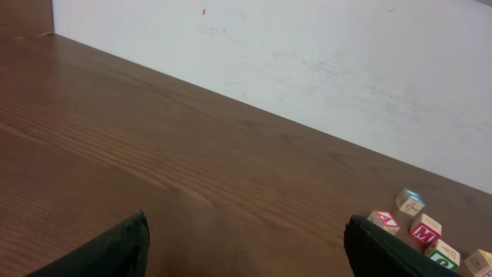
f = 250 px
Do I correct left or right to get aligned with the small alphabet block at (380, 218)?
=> right
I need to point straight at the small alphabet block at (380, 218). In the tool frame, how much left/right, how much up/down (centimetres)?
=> right 18.9, down 18.6
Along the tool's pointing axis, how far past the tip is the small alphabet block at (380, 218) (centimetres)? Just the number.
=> 19.9
